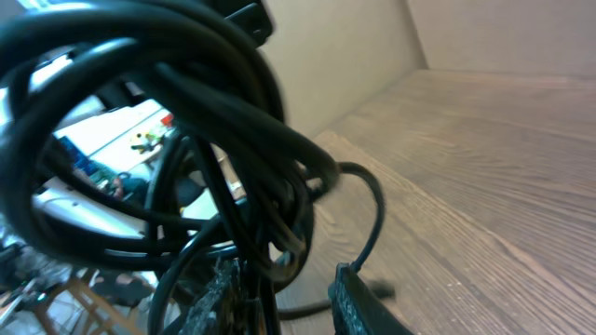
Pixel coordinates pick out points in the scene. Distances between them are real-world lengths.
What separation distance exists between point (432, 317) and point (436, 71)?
802mm

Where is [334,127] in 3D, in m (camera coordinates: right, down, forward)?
(0.127, -0.126, 0.983)

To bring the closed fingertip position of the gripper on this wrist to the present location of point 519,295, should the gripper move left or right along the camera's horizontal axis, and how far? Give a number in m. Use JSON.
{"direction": "right", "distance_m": 0.246}

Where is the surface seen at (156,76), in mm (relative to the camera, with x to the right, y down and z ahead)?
(-35, -22, 76)

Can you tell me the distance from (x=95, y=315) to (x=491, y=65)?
94.95 inches

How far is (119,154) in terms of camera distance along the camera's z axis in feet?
11.524

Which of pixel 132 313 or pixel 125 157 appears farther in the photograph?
pixel 125 157

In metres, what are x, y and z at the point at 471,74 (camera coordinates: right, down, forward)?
(0.467, -0.242, 0.797)

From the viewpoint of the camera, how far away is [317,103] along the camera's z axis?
1.004 meters

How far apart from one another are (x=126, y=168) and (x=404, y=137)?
11.984ft

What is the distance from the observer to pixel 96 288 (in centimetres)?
172.4

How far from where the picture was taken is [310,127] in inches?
40.36

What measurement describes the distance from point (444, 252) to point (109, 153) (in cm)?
388.3

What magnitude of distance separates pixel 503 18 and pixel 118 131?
3.759 m

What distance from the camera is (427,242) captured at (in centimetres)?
44.5

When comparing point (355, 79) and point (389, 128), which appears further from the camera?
point (355, 79)

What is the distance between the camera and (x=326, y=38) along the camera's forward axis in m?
0.943

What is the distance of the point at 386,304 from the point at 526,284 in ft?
0.523

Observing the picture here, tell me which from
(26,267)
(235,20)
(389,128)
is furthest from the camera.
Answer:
(26,267)

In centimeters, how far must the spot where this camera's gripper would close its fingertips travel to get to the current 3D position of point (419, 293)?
35.8

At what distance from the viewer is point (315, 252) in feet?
1.805

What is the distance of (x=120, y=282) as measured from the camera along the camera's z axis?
5.749ft

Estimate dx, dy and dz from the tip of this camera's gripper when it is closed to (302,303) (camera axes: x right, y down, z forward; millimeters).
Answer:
(11, 181, 378)

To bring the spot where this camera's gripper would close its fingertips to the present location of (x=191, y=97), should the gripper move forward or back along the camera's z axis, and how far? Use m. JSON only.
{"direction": "back", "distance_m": 0.018}

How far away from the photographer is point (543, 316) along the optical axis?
0.994 ft

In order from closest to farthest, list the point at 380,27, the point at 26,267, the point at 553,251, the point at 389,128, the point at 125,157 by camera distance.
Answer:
the point at 553,251, the point at 389,128, the point at 380,27, the point at 26,267, the point at 125,157

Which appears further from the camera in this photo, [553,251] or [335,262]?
[335,262]
